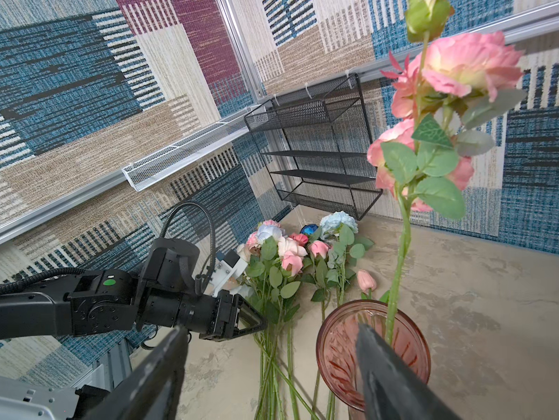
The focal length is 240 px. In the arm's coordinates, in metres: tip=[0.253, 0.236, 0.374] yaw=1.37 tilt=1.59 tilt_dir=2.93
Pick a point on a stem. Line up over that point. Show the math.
Stem: at (405, 204)
Going straight down, the gripper lands: below the image
Gap right in the image ≈ 0.101 m
Gap up in the image ≈ 0.108 m
Image right, in the arm's axes = (cos(yaw), sin(yaw)) = (cos(1.37), sin(1.37)) = (0.199, 0.980)
Image up, in the arm's axes = (-sin(yaw), cos(yaw)) = (-0.980, 0.199)
Move = gap right * image right + gap up * image up = 0.101 * (0.199, 0.980) + 0.108 * (-0.980, 0.199) = (-0.086, 0.120) m
Target = tip + move = (0.253, 0.236) + (-0.086, 0.120) = (0.167, 0.356) m
Length of the move = sqrt((-0.086)^2 + 0.120^2) = 0.148 m
Lined up before moving (within 0.02 m)? 0.148 >= 0.02, so no
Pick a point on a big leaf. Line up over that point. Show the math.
Big leaf: at (437, 191)
Going straight down, the gripper lands: below the image
Gap right in the image ≈ 0.117 m
Gap up in the image ≈ 0.091 m
Image right, in the arm's axes = (cos(yaw), sin(yaw)) = (cos(1.37), sin(1.37)) = (0.199, 0.980)
Image up, in the arm's axes = (-sin(yaw), cos(yaw)) = (-0.980, 0.199)
Move = gap right * image right + gap up * image up = 0.117 * (0.199, 0.980) + 0.091 * (-0.980, 0.199) = (-0.066, 0.133) m
Target = tip + move = (0.253, 0.236) + (-0.066, 0.133) = (0.187, 0.369) m
Length of the move = sqrt((-0.066)^2 + 0.133^2) = 0.148 m
Lined up before moving (within 0.02 m)? 0.148 >= 0.02, so no
